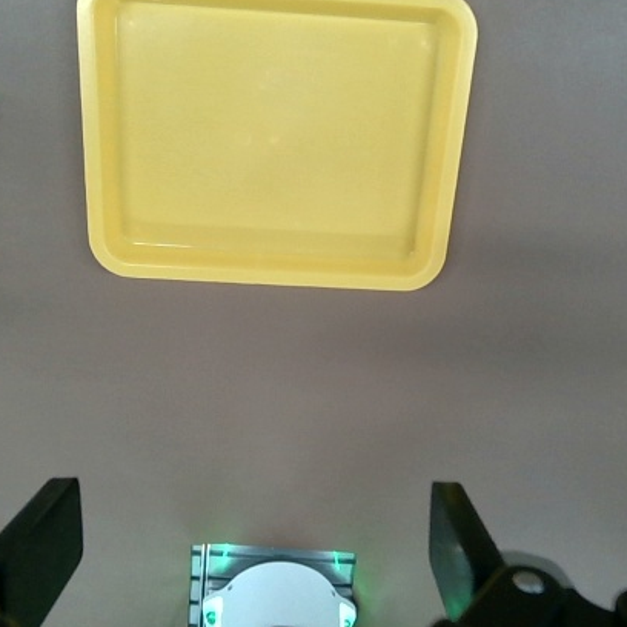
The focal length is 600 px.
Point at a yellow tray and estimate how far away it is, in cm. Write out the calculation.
Pixel: (275, 120)
Opposite edges: (83, 118), (461, 144)
Size in pixels = sqrt((461 - 83)**2 + (144 - 118)**2) = 379 px
Real size ~ 33.3 cm
Distance from the camera = focal length * real size / size in pixels = 600 * 33.3 / 379 = 52.7 cm
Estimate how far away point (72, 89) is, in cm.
53.1
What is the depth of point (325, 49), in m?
0.525
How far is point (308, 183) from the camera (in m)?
0.564
